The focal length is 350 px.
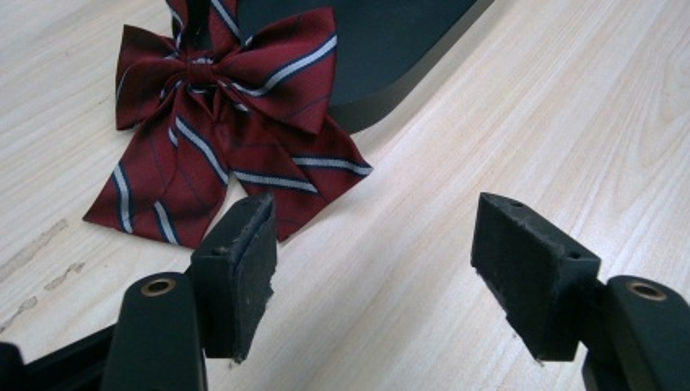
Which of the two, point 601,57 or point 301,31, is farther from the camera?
point 601,57

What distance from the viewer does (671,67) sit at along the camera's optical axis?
0.24 meters

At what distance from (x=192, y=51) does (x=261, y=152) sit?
59mm

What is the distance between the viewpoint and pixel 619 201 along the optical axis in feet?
0.64

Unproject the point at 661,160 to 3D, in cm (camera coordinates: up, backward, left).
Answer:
(2.1, -21.0, -18.9)

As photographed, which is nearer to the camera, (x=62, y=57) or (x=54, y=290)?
(x=54, y=290)

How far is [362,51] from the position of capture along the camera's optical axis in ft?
0.78

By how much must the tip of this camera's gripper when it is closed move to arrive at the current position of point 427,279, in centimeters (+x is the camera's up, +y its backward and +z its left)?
(-3.3, -5.9, -3.0)

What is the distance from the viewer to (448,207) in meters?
0.19

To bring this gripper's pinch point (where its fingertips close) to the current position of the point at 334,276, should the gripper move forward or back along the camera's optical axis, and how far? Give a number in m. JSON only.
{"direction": "forward", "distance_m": 0.058}

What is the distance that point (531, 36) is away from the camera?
0.26m

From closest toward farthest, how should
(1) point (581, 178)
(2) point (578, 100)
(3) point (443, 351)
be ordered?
(3) point (443, 351) < (1) point (581, 178) < (2) point (578, 100)

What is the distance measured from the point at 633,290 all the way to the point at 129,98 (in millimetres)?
219

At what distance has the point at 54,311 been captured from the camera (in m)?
0.16

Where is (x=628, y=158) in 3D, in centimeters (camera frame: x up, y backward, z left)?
(2.2, -20.9, -17.0)

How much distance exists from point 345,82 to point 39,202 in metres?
0.18

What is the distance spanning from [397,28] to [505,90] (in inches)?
3.36

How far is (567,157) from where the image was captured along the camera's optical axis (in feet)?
0.68

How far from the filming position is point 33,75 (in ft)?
0.73

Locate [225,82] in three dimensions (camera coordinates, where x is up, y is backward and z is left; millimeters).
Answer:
(54, -166, 57)

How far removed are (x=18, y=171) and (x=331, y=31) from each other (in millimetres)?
185

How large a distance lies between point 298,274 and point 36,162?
0.16 meters

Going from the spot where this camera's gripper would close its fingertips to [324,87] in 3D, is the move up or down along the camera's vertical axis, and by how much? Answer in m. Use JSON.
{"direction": "up", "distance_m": 0.056}

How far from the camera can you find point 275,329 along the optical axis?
0.16 m

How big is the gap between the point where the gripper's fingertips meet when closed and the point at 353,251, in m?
0.07

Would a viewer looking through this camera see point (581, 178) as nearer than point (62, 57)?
Yes

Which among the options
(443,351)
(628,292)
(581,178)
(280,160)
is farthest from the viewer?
(581,178)
